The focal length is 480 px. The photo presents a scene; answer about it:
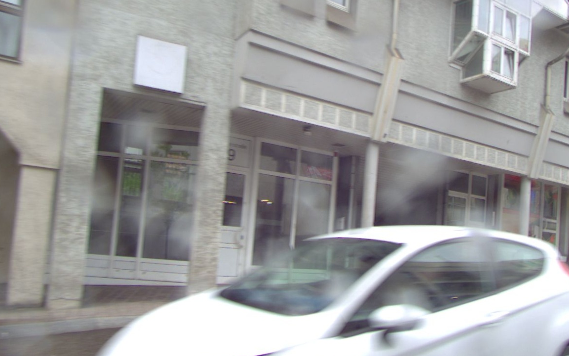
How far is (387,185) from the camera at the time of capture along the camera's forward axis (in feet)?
47.6

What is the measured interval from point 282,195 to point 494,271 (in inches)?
448

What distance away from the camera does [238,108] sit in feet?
28.8

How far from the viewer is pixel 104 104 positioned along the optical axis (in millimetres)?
9448

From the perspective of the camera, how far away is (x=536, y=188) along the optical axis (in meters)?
16.6

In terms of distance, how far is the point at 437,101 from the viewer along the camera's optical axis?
1095cm

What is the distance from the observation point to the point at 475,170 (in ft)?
49.4

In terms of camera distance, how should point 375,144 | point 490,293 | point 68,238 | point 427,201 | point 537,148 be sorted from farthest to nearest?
1. point 427,201
2. point 537,148
3. point 375,144
4. point 68,238
5. point 490,293

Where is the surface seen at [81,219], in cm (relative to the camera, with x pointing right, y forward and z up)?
(-324, 770, -64)

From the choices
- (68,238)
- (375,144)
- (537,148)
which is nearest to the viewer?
(68,238)

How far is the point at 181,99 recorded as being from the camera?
847 cm

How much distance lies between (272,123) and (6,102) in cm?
469

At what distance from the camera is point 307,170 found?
45.2 ft

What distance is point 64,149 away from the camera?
7.72 metres

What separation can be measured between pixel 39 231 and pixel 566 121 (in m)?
13.4

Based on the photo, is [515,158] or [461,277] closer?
[461,277]

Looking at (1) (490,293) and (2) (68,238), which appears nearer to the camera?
(1) (490,293)

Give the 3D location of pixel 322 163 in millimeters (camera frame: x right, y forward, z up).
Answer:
(974, 12364, 341)

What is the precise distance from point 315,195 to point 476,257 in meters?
9.61

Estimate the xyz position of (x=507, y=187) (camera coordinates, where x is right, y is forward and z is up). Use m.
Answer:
(7.34, 15.77, -0.31)

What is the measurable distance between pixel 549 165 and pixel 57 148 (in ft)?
41.0

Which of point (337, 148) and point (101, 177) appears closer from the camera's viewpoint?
point (337, 148)

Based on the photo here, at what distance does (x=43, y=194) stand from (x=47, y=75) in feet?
6.00
